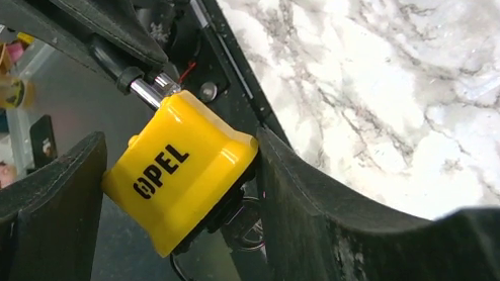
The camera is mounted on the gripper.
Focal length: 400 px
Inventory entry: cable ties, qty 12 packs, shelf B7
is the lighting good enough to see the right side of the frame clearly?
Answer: Yes, the right side is brightly lit and its grey veining shows up clearly.
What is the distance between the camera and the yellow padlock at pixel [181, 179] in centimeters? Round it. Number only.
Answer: 12
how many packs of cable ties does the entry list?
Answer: The entry lists 12 packs of cable ties.
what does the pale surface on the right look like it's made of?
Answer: Marble or marble-look stone
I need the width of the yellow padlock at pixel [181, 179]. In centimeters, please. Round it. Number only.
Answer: 4
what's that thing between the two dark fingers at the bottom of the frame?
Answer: It looks like a yellow padlock with dark lettering on it.
